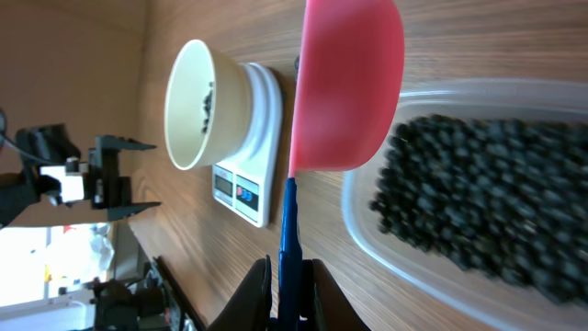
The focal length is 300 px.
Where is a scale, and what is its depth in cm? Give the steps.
Location: (242, 173)
Endpoints: (238, 214), (257, 64)
Apparent size = √((257 − 238)² + (214 − 64)²) = 151 px
Actual size ≈ 21.8 cm
Depth = focal length × actual size / apparent size = 300 × 21.8 / 151 = 43.3 cm
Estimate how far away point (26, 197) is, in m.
0.466
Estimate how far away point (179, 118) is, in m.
0.459
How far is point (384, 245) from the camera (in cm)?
20.3
